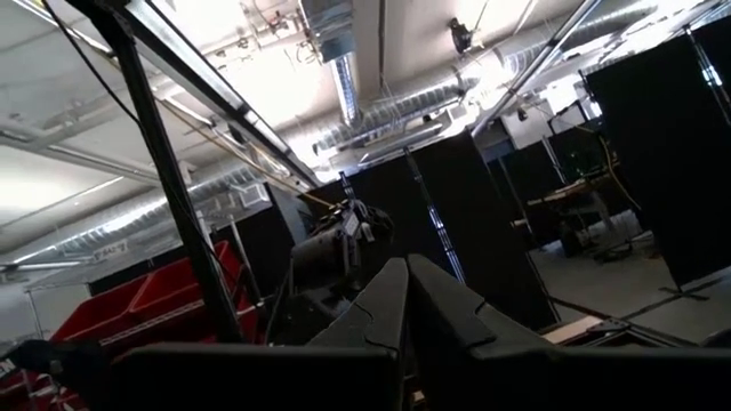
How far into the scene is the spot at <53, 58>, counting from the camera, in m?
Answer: 2.217 m
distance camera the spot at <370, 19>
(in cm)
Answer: 315.8 cm
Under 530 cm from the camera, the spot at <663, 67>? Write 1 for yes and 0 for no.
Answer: 1
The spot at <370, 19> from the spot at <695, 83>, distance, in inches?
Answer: 105.7 in
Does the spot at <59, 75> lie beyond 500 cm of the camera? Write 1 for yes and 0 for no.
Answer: 0
